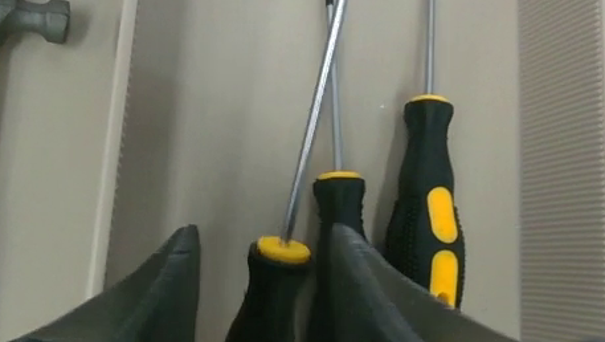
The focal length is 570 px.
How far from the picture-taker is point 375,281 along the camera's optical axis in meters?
0.103

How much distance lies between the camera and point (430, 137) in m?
0.198

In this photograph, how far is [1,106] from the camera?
0.216 m

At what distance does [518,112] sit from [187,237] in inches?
6.28

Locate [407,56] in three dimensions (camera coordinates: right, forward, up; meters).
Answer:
(0.039, 0.219, 0.043)

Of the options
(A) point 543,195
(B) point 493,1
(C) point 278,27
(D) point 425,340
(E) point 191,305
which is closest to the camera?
(D) point 425,340

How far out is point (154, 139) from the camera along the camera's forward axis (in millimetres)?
175

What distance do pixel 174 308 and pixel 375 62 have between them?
5.44 inches

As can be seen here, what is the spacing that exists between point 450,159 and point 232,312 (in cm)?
10.1

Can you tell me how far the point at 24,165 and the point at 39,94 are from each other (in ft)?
0.095

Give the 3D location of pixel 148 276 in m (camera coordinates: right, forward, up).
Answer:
(-0.028, 0.104, -0.019)

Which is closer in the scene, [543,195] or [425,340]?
[425,340]

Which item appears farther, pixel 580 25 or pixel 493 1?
pixel 493 1

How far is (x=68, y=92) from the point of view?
0.227m

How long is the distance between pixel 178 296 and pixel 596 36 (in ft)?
0.588

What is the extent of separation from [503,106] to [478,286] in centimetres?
7.3

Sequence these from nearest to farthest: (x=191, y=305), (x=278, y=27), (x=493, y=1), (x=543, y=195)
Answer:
(x=191, y=305)
(x=278, y=27)
(x=543, y=195)
(x=493, y=1)

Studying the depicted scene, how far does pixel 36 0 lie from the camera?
0.747 ft

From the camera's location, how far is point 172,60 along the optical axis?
18.1 centimetres

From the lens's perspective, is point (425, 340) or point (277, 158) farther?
point (277, 158)

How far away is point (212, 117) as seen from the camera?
0.605 feet

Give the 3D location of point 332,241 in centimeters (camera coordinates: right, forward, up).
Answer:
(0.7, 13.4, -1.7)

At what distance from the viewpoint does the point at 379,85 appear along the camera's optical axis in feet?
0.695
